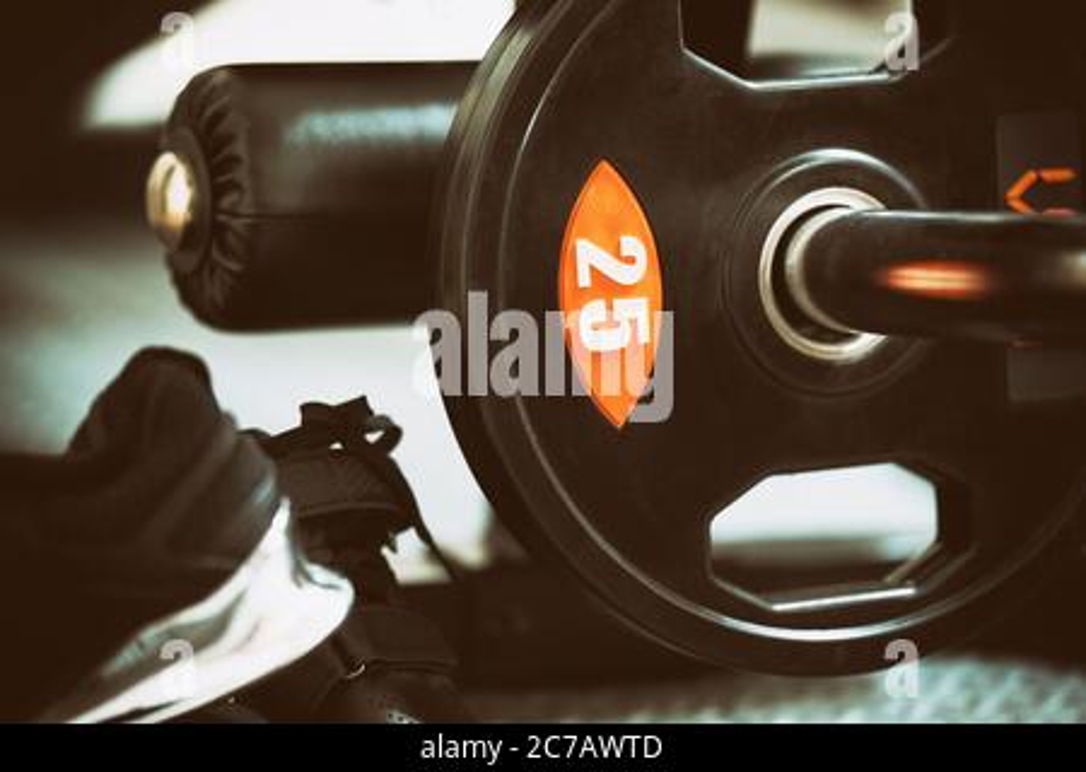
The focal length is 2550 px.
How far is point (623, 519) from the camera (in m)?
0.945
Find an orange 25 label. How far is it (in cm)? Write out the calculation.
Position in the image: (611, 293)
Edge pixels: (604, 162), (616, 428)
Size in pixels = √((616 - 604)² + (428 - 162)²) = 266 px
Physical size ≈ 9.8 cm
Distance = focal length × physical size / size in pixels = 2550 × 9.8 / 266 = 93.9 cm
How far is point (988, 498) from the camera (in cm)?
100.5
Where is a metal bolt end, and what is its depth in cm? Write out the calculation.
Position in the image: (172, 199)
Edge pixels: (167, 150), (172, 247)
Size in pixels = √((172 - 167)² + (247 - 150)²) = 97 px
Physical size ≈ 3.8 cm
Distance = focal length × physical size / size in pixels = 2550 × 3.8 / 97 = 99.9 cm
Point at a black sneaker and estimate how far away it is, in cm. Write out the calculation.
Position in the image: (355, 548)
Edge pixels: (336, 406), (377, 722)
Size in pixels = √((377 - 336)² + (722 - 406)²) = 319 px
Physical size ≈ 12.1 cm
Distance = focal length × physical size / size in pixels = 2550 × 12.1 / 319 = 96.7 cm
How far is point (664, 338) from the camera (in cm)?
94.8
